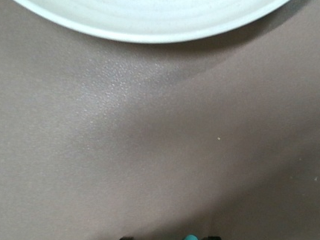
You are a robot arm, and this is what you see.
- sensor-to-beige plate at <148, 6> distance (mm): 144
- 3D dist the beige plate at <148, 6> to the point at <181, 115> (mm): 55
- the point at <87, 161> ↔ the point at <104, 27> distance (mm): 67
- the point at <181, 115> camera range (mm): 152
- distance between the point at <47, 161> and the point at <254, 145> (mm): 109
